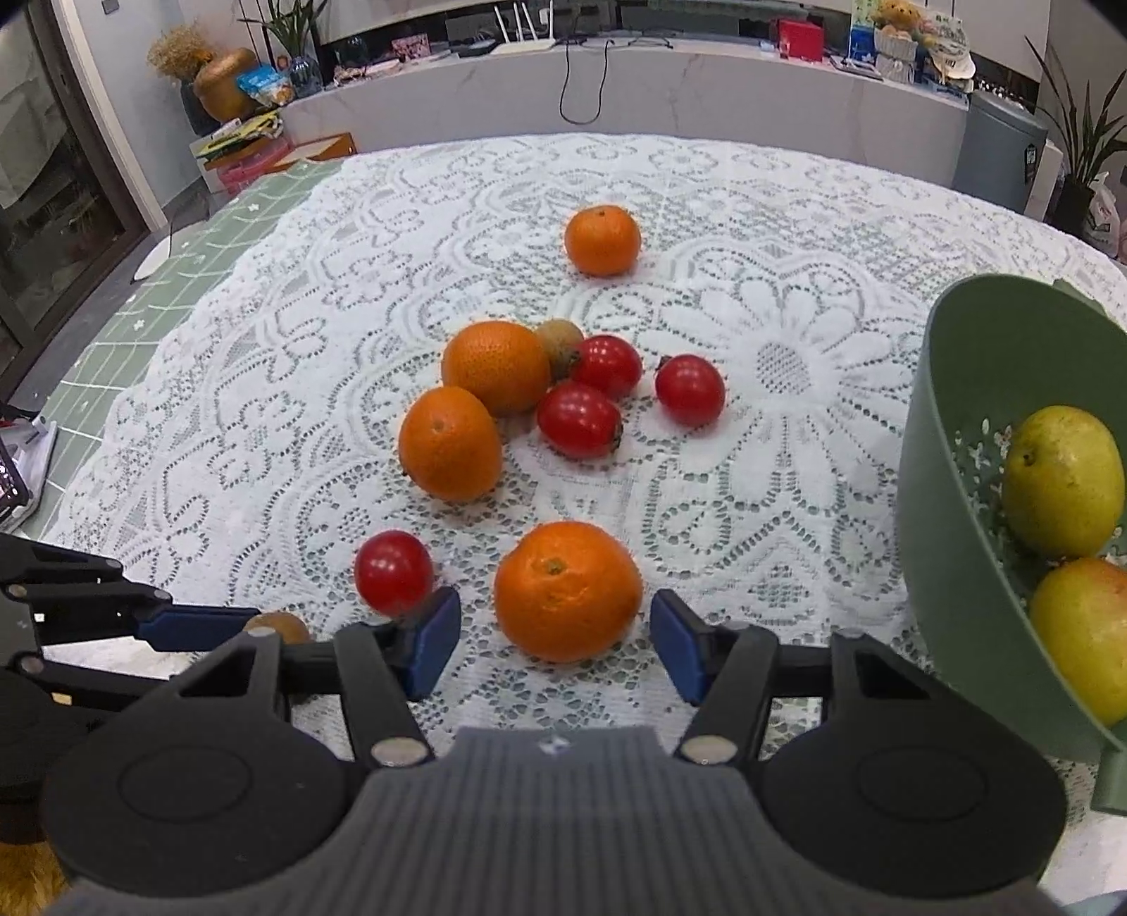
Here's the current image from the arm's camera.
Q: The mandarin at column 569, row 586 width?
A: 4.3 centimetres
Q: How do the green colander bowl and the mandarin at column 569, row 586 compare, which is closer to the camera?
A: The green colander bowl
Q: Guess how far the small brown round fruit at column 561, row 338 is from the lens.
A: 23.4 centimetres
